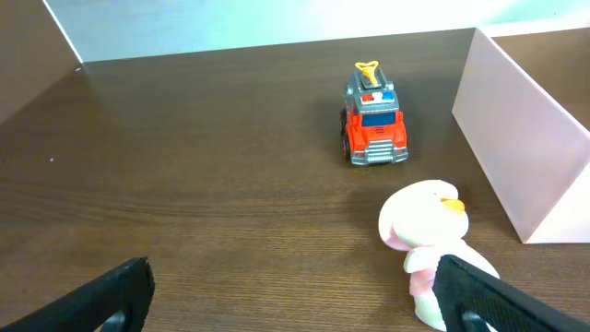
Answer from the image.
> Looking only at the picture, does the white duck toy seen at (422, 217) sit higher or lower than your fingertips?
Higher
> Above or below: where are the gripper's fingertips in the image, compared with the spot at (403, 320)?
Above
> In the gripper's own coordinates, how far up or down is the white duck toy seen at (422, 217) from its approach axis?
Down by 5.5 cm
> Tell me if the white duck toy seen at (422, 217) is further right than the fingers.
Yep
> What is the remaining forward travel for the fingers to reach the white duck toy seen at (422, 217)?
10.6 cm
